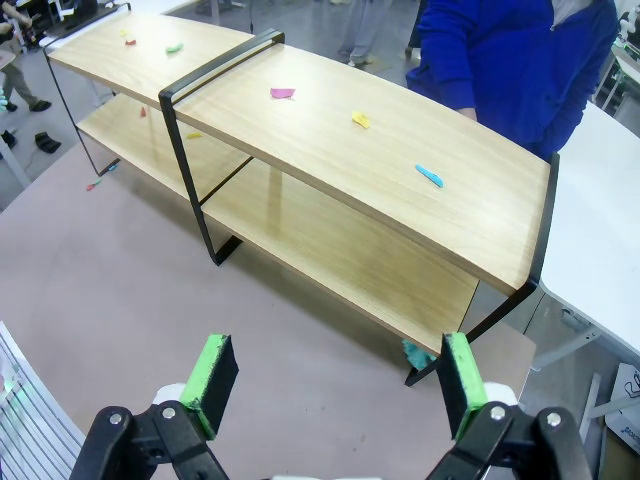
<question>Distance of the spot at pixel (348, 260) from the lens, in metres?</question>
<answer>It's roughly 0.484 metres from the lens.</answer>
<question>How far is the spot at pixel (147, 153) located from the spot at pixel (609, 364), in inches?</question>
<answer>Best guess: 88.0 inches.</answer>
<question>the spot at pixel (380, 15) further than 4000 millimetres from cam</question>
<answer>no</answer>
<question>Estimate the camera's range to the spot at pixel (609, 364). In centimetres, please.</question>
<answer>I'd estimate 144.9 centimetres.</answer>
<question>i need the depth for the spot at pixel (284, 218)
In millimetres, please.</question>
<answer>Estimated at 514 millimetres.</answer>
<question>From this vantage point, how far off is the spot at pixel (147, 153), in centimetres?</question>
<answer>It's 57.3 centimetres away.</answer>
